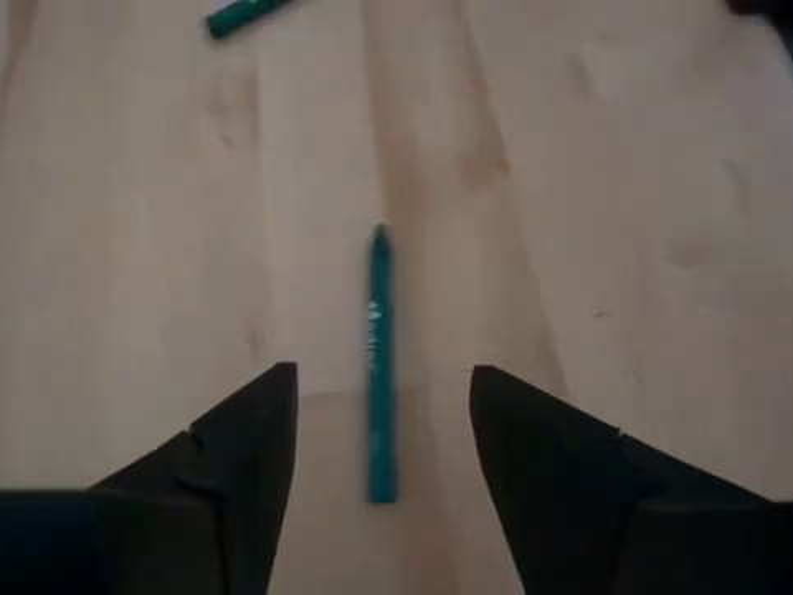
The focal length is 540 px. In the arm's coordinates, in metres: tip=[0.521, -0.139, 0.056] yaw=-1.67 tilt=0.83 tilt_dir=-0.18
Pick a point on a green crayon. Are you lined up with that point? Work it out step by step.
Green crayon: at (380, 372)
Spot straight below the gripper: (362, 454)
Gap right in the picture ≈ 0.007 m
Gap up in the picture ≈ 0.025 m
Picture right, in the arm's axes = (cos(yaw), sin(yaw)) = (cos(-1.67), sin(-1.67)) = (-0.099, -0.995)
Picture up, in the arm's axes = (-sin(yaw), cos(yaw)) = (0.995, -0.099)
Move = gap right * picture right + gap up * picture up = 0.007 * (-0.099, -0.995) + 0.025 * (0.995, -0.099) = (0.024, -0.009) m
Goal = tip + move = (0.521, -0.139) + (0.024, -0.009) = (0.545, -0.148) m
Length of the move = sqrt(0.024^2 + (-0.009)^2) = 0.026 m
Lined up (within 0.02 m)? 0.026 >= 0.02, so no
